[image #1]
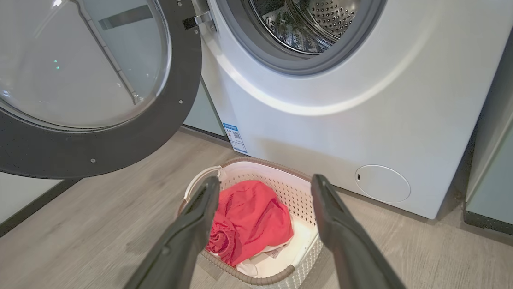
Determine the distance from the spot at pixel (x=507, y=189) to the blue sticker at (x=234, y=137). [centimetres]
approx. 62.6 cm
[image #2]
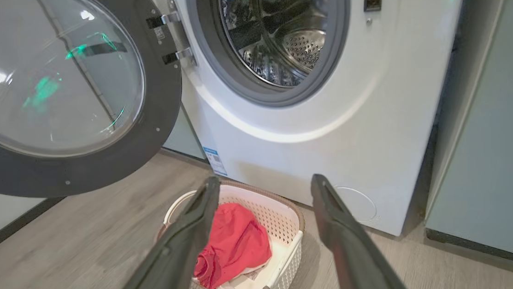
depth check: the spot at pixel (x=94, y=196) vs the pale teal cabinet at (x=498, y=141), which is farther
the spot at pixel (x=94, y=196)
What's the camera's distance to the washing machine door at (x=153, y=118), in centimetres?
approx. 51.0 cm
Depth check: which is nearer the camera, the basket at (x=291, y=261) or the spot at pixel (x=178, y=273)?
the spot at pixel (x=178, y=273)
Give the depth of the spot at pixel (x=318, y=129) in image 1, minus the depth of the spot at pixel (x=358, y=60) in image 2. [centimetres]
14.7 cm
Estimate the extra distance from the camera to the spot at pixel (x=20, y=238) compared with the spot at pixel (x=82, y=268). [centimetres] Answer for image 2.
approx. 15.2 cm
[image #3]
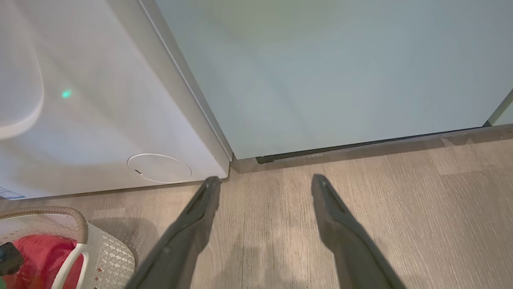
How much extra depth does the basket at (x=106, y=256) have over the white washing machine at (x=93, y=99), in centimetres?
approx. 7.8 cm
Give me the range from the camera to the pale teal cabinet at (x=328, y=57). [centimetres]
approx. 23.4 cm
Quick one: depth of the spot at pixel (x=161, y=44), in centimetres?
approx. 23.0 cm
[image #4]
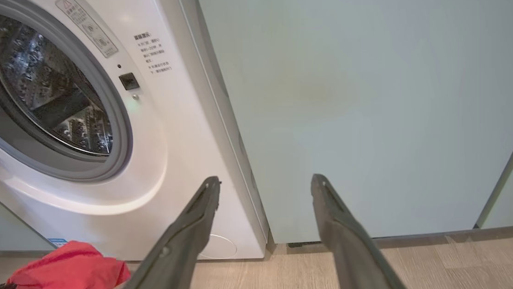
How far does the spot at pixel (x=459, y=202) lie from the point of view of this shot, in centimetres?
approx. 38.6 cm
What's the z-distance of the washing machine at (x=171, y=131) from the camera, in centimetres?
approx. 33.9 cm
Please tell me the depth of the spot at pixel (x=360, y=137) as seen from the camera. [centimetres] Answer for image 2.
approx. 39.1 cm
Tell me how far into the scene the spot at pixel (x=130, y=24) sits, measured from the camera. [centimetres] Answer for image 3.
approx. 20.5 cm
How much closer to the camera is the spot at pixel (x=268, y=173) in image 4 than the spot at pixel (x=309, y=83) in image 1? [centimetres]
6.5 cm
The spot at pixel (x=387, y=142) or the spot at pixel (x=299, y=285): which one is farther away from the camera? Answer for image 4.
the spot at pixel (x=299, y=285)
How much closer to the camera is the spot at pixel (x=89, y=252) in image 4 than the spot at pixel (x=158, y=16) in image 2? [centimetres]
9.7 cm
